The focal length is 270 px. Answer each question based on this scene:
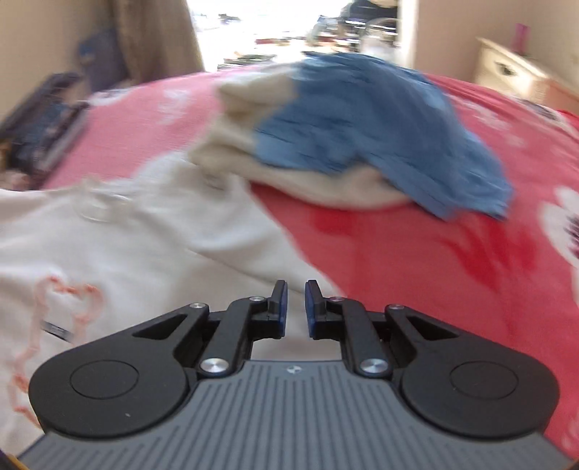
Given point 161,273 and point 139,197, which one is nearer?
point 161,273

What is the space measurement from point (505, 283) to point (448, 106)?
0.523 feet

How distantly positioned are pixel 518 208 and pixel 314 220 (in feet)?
0.719

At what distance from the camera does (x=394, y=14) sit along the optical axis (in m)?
1.187

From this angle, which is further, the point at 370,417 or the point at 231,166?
the point at 231,166

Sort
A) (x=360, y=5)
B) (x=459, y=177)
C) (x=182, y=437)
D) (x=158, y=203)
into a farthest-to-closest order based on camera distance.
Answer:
(x=360, y=5), (x=158, y=203), (x=459, y=177), (x=182, y=437)

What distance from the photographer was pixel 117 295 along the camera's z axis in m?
0.188

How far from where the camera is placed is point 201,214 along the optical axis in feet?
0.769

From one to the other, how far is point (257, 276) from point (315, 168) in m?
0.102

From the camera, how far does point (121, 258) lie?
0.213 m

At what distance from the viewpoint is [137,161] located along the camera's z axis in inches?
12.91

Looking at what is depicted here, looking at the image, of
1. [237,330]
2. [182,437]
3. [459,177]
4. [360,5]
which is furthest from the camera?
[360,5]

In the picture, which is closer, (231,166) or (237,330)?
(237,330)

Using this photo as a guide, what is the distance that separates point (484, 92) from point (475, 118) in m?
0.183

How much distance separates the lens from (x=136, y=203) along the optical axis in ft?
0.875

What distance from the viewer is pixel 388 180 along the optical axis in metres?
0.208

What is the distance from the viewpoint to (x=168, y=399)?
0.043m

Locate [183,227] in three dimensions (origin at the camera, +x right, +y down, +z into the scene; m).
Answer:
(-0.101, -0.003, 0.230)

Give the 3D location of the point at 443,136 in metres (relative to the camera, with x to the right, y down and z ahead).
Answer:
(0.121, -0.077, 0.186)

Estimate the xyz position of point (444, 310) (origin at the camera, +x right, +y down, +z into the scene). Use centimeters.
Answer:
(10.6, 5.6, 16.4)

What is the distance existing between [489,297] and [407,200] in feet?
0.352

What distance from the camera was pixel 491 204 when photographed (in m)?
0.195

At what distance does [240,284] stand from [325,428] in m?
0.149
